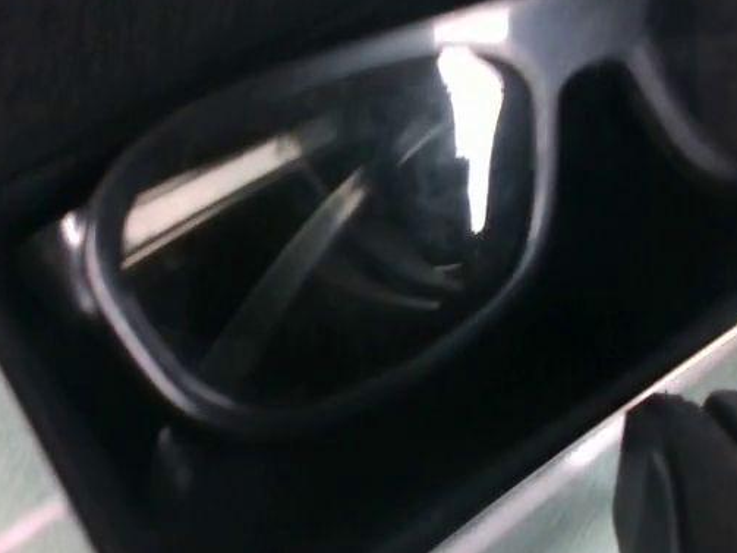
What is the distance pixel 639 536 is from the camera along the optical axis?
4.12 inches

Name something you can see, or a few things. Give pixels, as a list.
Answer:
- glasses [333,236]
- case [551,459]

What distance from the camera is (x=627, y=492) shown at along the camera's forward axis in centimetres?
11.2

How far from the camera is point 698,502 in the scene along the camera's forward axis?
0.280 feet

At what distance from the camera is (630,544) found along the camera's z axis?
0.110 metres

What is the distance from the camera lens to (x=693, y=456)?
0.094 m

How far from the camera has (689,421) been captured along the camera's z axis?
103mm
